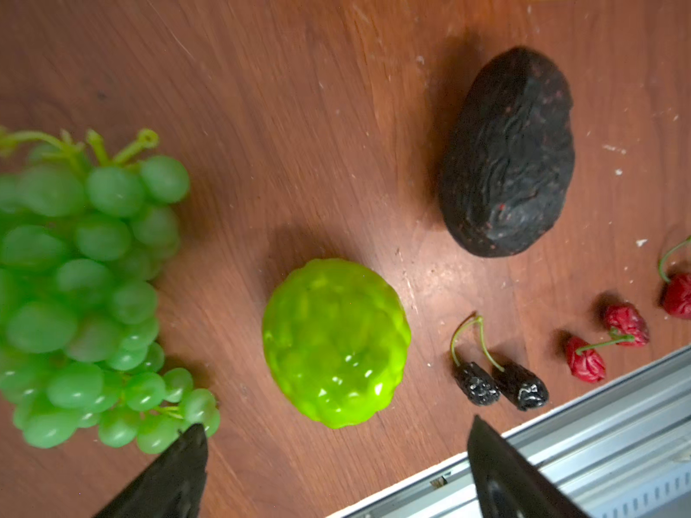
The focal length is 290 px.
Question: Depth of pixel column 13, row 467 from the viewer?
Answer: roughly 17.0cm

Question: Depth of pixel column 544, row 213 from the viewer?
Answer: roughly 13.2cm

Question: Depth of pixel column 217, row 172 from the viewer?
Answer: roughly 15.5cm

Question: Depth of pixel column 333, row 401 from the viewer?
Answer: roughly 11.8cm

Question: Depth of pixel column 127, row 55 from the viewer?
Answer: roughly 13.8cm

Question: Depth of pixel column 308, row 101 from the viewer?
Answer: roughly 15.6cm

